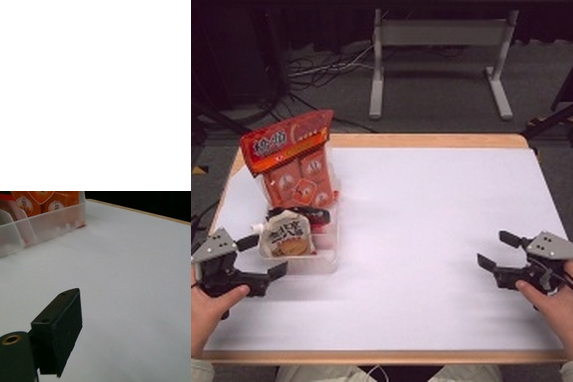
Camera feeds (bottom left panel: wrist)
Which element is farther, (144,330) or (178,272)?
(178,272)

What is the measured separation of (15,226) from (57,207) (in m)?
0.12

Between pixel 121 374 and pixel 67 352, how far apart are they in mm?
82

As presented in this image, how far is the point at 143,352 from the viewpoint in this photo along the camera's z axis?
15.2 centimetres

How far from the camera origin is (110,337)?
17.1cm

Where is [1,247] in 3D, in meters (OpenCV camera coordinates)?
(-0.155, -0.065, 0.320)

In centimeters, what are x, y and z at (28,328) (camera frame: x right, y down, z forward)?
(-6.9, 4.4, 19.5)

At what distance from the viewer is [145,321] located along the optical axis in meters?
0.18

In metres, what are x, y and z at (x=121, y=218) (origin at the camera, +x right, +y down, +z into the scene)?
(0.067, -0.175, 0.440)

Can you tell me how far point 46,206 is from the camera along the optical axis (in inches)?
15.43

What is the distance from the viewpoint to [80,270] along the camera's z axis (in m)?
0.27

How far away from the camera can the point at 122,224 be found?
1.322ft

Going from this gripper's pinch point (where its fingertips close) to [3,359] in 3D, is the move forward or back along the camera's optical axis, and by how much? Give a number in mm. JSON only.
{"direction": "back", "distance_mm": 51}

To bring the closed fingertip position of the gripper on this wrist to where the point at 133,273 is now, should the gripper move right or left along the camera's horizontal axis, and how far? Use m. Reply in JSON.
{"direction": "right", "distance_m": 0.028}

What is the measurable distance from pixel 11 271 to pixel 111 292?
0.16 metres

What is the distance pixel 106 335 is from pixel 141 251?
0.18 metres

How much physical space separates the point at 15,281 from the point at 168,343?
0.723 ft

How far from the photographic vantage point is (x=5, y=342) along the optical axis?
0.07 metres

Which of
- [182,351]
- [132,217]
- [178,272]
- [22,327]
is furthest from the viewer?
[132,217]

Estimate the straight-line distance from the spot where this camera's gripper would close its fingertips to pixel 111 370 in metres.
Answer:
0.07

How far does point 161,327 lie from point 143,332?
0.02 meters

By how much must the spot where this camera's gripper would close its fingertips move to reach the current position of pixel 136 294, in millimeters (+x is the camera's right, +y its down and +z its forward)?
(24, 4, 103)

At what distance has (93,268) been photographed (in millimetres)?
271

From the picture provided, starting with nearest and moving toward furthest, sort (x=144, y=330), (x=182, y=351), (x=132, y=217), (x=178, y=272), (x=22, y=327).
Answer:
(x=182, y=351)
(x=144, y=330)
(x=22, y=327)
(x=178, y=272)
(x=132, y=217)

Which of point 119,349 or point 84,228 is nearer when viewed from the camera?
point 119,349

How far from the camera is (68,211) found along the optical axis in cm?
36.6

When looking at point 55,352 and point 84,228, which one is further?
point 84,228
